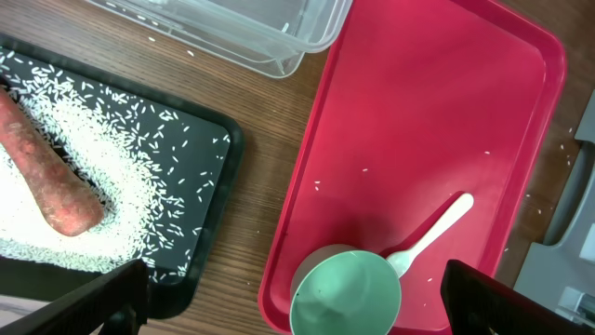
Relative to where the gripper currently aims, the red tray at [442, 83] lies 164 millimeters right and 9 millimeters up.
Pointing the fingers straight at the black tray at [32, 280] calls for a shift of 221 millimeters left and 121 millimeters down.
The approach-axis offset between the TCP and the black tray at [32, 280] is 111 millimeters.
